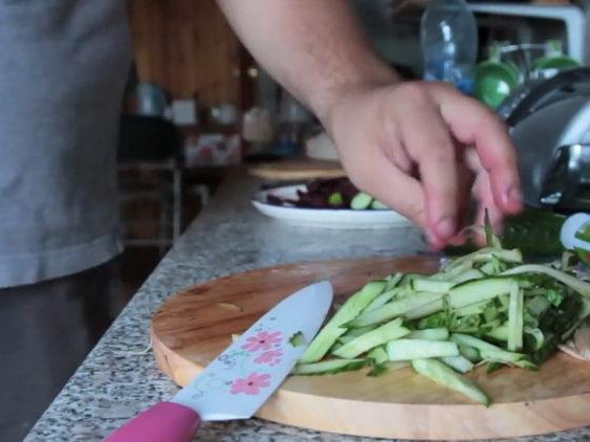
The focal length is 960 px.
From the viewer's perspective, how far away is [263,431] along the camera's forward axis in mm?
581

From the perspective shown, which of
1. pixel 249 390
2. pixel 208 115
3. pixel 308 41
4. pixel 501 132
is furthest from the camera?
pixel 208 115

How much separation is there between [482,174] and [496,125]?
92mm

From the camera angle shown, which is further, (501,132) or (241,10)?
(241,10)

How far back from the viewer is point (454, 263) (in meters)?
0.74

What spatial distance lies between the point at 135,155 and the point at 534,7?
8.19 ft

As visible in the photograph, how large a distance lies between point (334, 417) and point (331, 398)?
1cm

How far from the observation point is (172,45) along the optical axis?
557 cm

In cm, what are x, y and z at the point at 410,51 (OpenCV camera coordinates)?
(45, -67, 377)

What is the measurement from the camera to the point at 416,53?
12.3 feet

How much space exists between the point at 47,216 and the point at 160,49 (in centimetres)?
475

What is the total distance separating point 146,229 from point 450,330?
478 centimetres

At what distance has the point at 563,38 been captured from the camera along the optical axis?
2.35 meters

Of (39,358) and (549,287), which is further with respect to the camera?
(39,358)

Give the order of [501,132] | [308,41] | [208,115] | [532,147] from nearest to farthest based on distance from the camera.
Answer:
[501,132], [308,41], [532,147], [208,115]

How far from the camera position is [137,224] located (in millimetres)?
5328

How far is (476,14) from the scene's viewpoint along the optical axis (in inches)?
112

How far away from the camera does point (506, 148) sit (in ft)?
2.46

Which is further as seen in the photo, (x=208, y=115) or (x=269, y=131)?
(x=208, y=115)

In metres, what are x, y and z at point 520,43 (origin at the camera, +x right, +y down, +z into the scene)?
(0.66, -0.52, 2.78)

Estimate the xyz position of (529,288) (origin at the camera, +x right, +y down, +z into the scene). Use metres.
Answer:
(0.16, 0.05, 0.65)

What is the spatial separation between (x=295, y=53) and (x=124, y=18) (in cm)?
20

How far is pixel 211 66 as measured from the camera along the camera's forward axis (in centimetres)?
552
